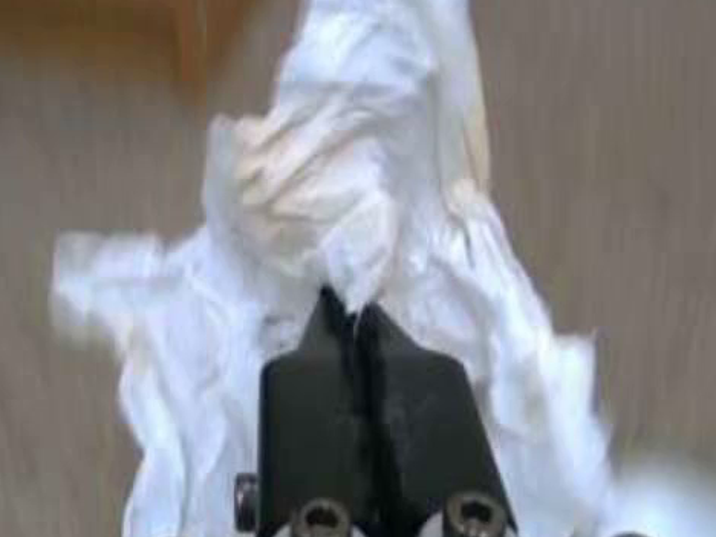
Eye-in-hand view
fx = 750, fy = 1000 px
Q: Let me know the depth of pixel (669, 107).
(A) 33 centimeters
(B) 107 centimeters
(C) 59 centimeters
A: (C) 59 centimeters
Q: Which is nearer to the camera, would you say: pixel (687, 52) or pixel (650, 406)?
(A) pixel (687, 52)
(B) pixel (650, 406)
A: (B) pixel (650, 406)
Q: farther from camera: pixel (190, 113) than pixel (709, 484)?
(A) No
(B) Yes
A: (B) Yes
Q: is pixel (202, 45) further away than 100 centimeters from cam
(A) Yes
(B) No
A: (B) No
